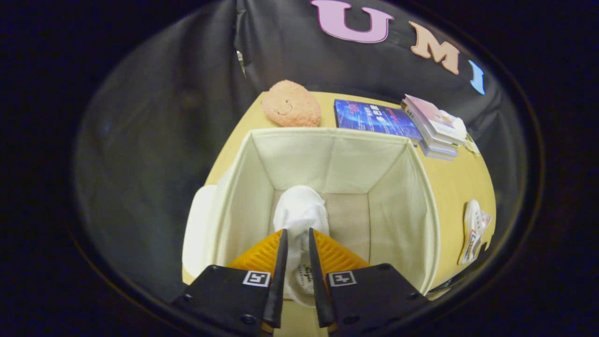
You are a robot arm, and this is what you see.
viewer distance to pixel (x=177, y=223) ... 40.0 centimeters
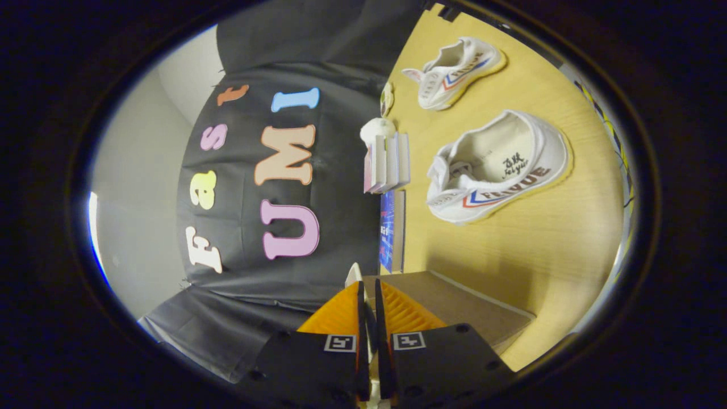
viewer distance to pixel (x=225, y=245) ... 81.2 centimeters
